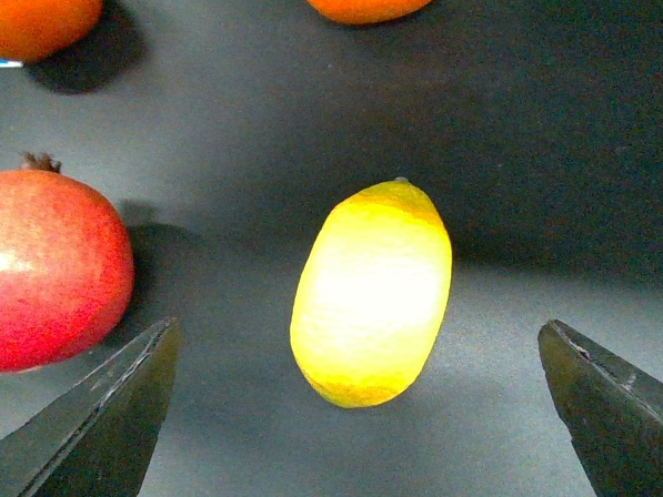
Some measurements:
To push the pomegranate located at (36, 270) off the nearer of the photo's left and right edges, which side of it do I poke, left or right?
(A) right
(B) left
(A)
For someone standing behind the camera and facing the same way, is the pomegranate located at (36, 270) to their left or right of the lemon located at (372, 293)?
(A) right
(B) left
(B)
